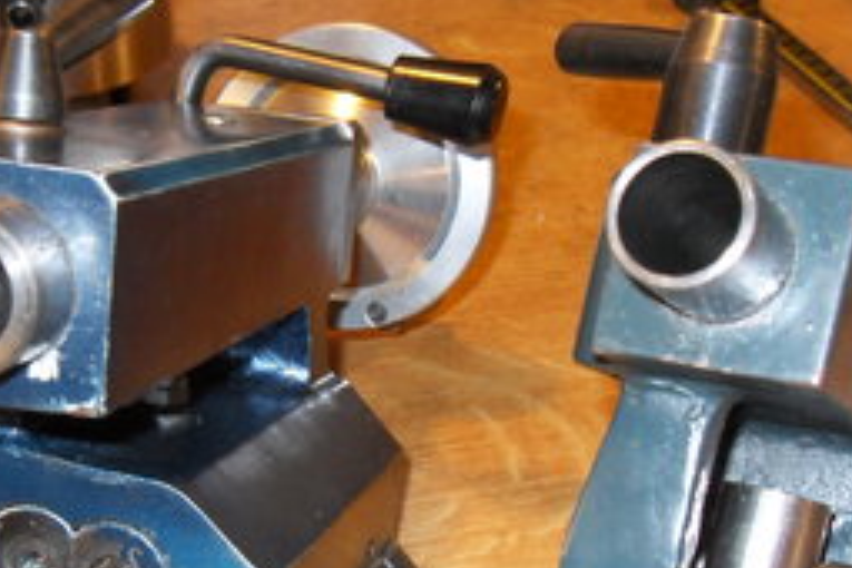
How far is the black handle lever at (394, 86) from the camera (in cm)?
33.7
